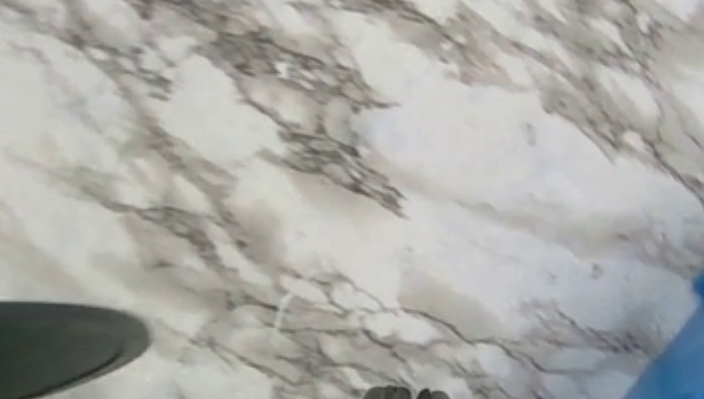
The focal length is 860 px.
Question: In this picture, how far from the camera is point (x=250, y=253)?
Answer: 403 millimetres

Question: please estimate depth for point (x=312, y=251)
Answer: 408 millimetres

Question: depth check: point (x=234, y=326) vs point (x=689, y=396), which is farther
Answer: point (x=234, y=326)

